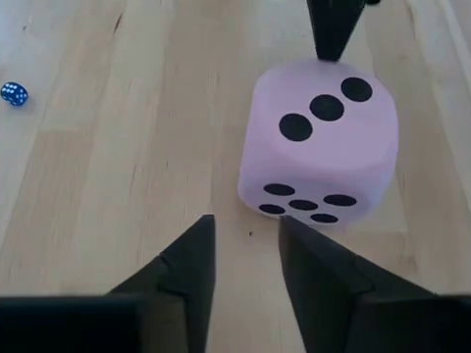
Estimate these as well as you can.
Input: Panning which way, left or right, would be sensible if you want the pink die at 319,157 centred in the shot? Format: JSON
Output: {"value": "right"}
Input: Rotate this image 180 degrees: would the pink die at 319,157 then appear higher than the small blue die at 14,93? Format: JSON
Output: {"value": "yes"}
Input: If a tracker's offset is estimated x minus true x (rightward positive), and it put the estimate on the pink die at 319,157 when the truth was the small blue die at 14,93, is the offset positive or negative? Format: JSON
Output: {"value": "positive"}
